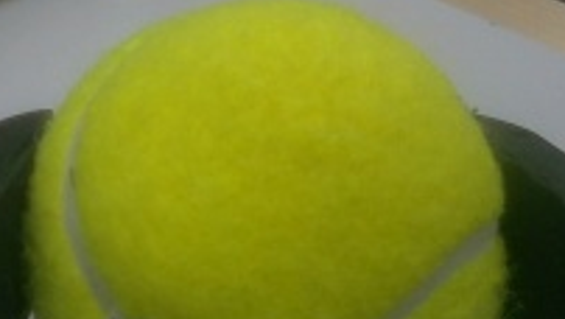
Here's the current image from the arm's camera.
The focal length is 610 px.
From the camera, how far is point (x=255, y=54)? -> The depth of point (x=255, y=54) is 0.070m.
Find the depth of point (x=46, y=71). -> Point (x=46, y=71) sits 0.285m from the camera.
Let me check the distance from point (x=541, y=242) to point (x=255, y=54). -> Going straight from point (x=541, y=242) to point (x=255, y=54) covers 0.043m.
